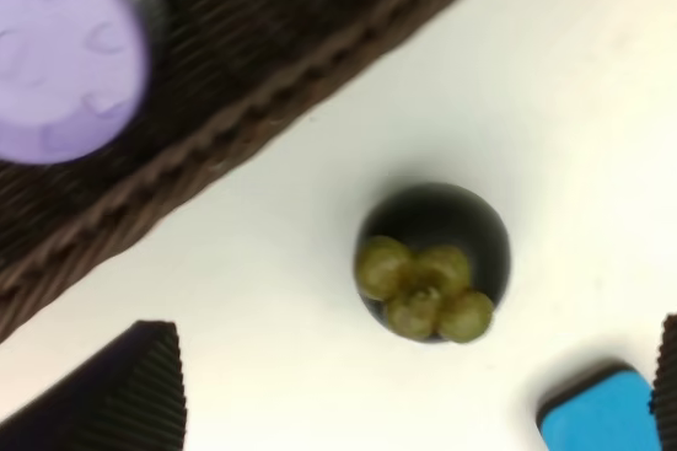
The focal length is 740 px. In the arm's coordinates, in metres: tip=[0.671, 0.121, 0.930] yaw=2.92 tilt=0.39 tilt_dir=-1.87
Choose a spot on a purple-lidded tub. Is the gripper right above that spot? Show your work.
Purple-lidded tub: at (73, 44)
Going straight down, the gripper lands at: (389, 239)
Error right in the picture ~ -0.098 m
Error up in the picture ~ 0.066 m
Picture right, in the arm's axes = (cos(yaw), sin(yaw)) = (cos(2.92), sin(2.92)) = (-0.976, 0.220)
Picture up, in the arm's axes = (-sin(yaw), cos(yaw)) = (-0.220, -0.976)
Move = error right * picture right + error up * picture up = -0.098 * (-0.976, 0.220) + 0.066 * (-0.220, -0.976) = (0.081, -0.086) m
Target = tip + move = (0.671, 0.121) + (0.081, -0.086) = (0.752, 0.035) m
Length of the move = sqrt(0.081**2 + (-0.086)**2) = 0.118 m
Lined up (within 0.02 m)? 0.118 >= 0.02, so no
